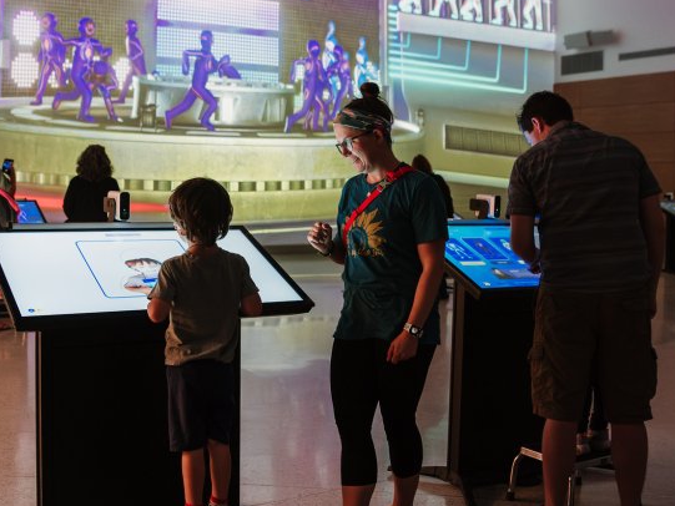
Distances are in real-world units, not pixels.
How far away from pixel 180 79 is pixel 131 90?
0.76 metres

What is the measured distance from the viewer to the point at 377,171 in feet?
9.55

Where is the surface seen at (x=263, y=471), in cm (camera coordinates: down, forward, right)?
(90, 387, -30)

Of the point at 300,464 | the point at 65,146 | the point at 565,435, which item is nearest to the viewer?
the point at 565,435

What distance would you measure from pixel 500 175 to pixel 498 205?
12.4m

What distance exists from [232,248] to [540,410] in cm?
117

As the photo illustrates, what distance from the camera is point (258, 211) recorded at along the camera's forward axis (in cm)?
1381

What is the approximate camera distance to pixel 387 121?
2.92m

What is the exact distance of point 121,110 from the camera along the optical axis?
12.8 metres

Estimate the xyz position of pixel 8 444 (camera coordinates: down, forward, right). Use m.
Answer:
(0.85, 4.11, -1.47)

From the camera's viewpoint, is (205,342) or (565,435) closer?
(205,342)

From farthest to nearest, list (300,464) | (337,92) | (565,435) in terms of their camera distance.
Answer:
1. (337,92)
2. (300,464)
3. (565,435)

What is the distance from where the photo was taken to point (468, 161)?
644 inches

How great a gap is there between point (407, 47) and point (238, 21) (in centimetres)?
318

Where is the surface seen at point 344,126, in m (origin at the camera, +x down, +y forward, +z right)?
(-0.39, 2.87, 0.02)

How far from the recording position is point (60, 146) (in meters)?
12.3

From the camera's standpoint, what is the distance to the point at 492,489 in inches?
147

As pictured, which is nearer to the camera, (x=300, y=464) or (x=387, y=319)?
(x=387, y=319)

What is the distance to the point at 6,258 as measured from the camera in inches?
112

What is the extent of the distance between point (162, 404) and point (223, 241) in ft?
2.20

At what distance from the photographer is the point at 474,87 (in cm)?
1638

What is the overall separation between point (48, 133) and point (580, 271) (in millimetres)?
10440

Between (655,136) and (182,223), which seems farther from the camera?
(655,136)
